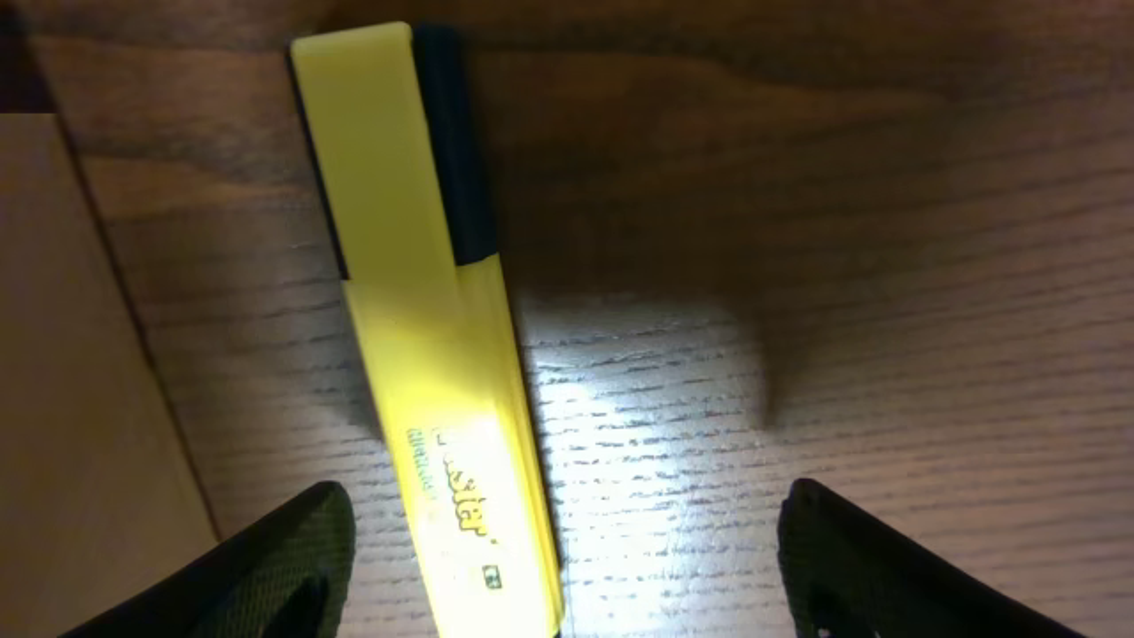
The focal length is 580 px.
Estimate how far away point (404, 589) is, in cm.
12.2
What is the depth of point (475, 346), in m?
0.09
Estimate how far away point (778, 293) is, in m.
0.10
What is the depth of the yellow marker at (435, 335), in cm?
8.9
